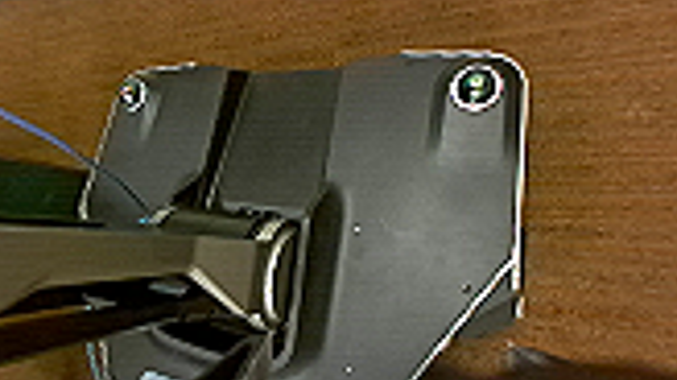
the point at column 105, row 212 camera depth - 59.3 cm
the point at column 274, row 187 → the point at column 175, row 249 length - 23.6 cm
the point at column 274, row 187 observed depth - 52.9 cm
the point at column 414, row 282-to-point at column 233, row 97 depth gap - 17.4 cm
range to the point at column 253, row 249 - 36.6 cm
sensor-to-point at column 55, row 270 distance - 23.0 cm
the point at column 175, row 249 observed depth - 30.4 cm
